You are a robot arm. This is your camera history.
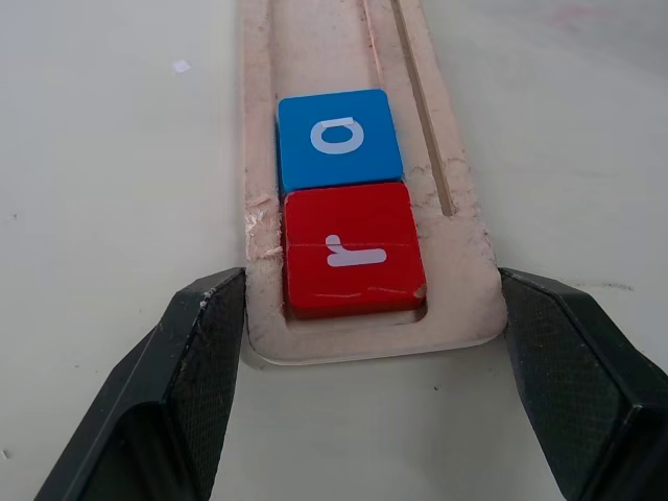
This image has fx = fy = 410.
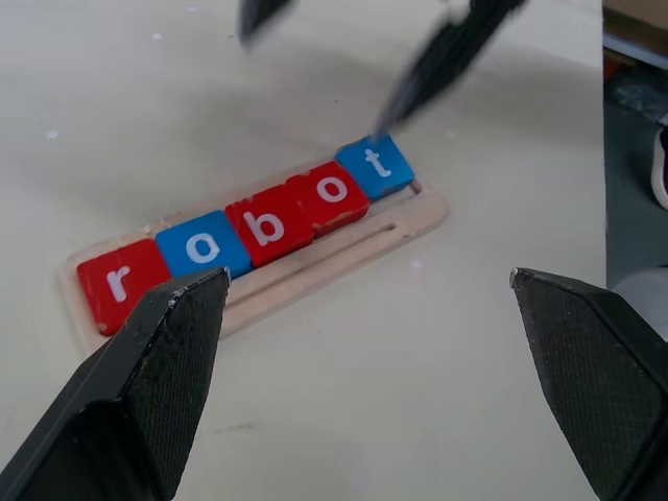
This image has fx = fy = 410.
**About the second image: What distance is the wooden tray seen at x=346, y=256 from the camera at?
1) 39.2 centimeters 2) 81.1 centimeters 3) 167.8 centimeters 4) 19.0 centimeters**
4

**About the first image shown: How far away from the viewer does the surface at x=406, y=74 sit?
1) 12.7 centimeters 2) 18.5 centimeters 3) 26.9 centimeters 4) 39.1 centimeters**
1

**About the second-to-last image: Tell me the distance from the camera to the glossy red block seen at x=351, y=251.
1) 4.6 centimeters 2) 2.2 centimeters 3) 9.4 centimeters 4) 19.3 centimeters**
3

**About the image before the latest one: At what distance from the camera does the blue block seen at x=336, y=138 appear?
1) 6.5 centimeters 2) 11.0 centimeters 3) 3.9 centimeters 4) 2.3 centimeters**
2

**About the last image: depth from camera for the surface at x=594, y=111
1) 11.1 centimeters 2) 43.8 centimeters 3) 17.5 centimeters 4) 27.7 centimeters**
4

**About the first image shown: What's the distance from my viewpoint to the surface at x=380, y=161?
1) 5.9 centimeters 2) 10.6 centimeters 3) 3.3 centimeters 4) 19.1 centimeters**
2

